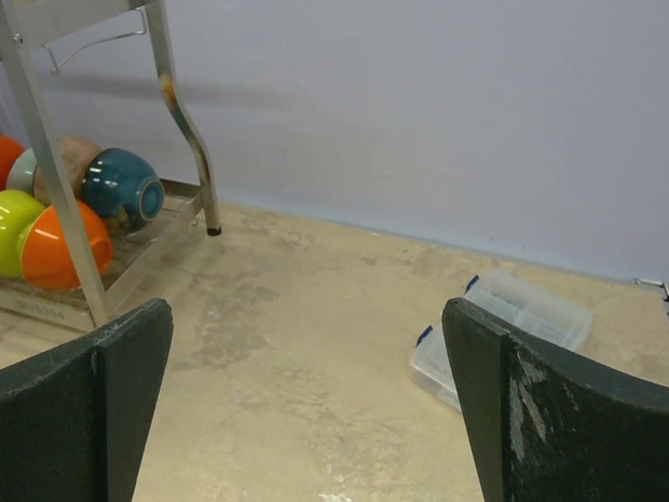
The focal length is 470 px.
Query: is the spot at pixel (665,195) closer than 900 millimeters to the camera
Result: yep
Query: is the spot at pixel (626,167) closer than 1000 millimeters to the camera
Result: yep
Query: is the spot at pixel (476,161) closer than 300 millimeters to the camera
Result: nope
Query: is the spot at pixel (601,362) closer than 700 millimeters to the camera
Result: yep
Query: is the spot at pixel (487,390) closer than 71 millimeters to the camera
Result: nope
